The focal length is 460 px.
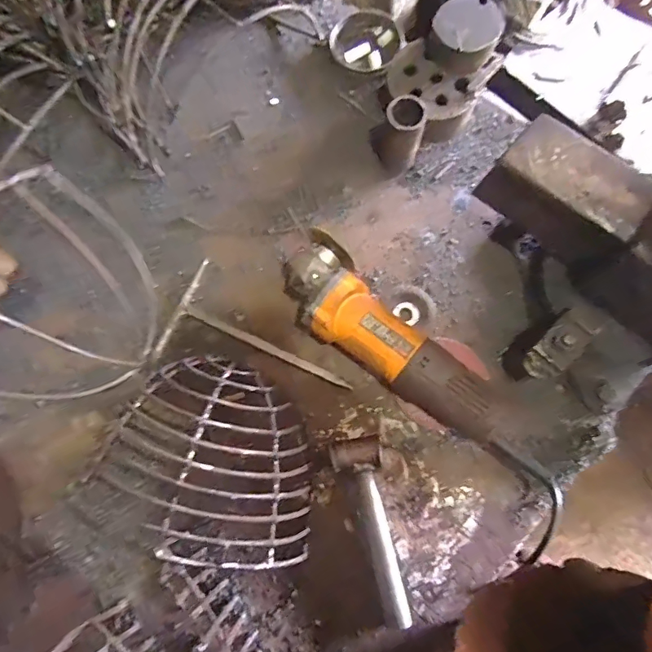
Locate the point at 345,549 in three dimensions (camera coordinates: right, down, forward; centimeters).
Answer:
(2.0, 22.8, 45.9)

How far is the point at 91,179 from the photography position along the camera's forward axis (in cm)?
52.8

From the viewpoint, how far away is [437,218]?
55.7 centimetres

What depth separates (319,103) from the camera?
1.949ft

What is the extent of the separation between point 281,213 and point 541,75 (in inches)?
36.96

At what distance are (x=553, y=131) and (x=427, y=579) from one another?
1.425 feet

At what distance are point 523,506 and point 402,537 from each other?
0.126m

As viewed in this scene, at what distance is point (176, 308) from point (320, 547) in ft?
0.988

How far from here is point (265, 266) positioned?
537 millimetres

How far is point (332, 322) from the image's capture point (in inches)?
18.18

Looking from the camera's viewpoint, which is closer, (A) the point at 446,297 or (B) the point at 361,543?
(B) the point at 361,543

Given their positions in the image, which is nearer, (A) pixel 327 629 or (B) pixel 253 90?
(A) pixel 327 629

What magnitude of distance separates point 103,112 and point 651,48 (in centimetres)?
121.1

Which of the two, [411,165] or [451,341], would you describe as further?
[411,165]

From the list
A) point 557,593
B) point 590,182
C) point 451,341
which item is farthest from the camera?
point 451,341

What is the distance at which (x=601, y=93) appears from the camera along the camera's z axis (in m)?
1.116

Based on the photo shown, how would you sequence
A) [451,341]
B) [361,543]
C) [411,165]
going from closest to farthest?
[361,543] < [451,341] < [411,165]

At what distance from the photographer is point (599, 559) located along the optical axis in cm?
117.3

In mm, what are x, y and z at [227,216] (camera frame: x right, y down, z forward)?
(-118, -131, 552)

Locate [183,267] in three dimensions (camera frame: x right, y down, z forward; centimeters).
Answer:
(-16.7, -6.8, 53.3)

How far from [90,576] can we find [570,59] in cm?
136.5

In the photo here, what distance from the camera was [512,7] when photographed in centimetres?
113.6

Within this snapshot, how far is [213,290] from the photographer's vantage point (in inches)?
20.77
